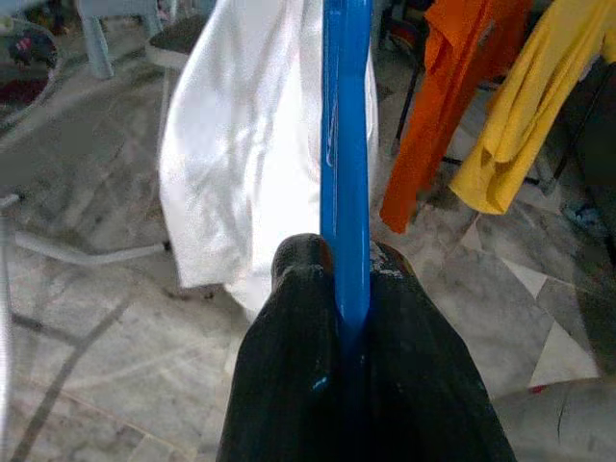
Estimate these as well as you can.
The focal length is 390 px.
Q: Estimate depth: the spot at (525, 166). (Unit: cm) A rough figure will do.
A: 88 centimetres
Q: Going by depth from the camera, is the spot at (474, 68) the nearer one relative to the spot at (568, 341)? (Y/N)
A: Y
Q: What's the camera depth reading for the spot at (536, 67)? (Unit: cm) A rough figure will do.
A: 73 centimetres
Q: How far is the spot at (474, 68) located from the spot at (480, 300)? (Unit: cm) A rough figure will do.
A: 59 centimetres
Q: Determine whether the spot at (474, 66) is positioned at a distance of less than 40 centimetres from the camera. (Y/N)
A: N
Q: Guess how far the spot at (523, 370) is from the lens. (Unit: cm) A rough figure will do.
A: 93 centimetres
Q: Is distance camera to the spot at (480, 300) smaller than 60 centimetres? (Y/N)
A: N
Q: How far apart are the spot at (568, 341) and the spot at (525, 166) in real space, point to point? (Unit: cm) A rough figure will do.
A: 47 centimetres
